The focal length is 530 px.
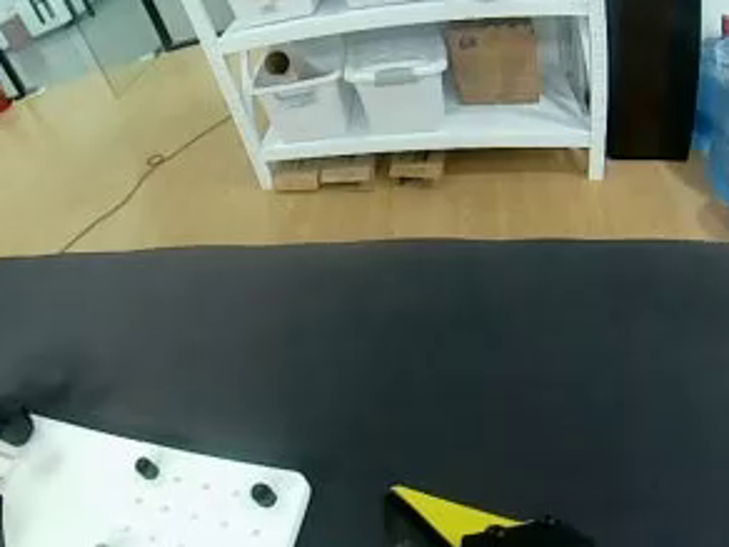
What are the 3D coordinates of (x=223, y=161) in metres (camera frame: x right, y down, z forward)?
(-0.552, -0.459, 2.047)

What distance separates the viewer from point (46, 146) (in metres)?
2.617

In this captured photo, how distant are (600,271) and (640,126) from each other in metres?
1.473

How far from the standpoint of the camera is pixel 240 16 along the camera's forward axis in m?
1.413

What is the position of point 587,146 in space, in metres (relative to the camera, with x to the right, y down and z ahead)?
(0.726, -0.398, 1.536)

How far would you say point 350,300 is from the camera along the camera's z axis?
0.372 meters

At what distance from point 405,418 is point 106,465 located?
19.4cm

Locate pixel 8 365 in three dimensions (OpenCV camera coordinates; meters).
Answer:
(-0.309, 0.080, 0.384)

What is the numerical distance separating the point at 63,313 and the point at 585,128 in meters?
1.562

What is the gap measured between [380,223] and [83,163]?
1.654 meters

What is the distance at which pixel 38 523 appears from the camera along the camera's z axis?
0.267 metres

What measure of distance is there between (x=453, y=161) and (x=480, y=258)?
4.764 feet

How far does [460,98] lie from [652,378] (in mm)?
1523

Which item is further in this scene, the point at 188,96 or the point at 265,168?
the point at 188,96

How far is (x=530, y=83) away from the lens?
1.583m

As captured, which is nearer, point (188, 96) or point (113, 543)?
point (113, 543)

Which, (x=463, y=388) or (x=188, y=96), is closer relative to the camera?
(x=463, y=388)

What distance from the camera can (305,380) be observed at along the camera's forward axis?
12.96 inches

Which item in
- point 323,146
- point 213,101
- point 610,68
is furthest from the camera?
point 213,101

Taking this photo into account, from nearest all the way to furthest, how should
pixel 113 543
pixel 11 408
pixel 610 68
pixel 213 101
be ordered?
1. pixel 113 543
2. pixel 11 408
3. pixel 610 68
4. pixel 213 101

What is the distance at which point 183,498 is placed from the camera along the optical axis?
0.902ft

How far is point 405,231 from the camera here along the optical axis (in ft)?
5.145

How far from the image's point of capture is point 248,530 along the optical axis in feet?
0.844
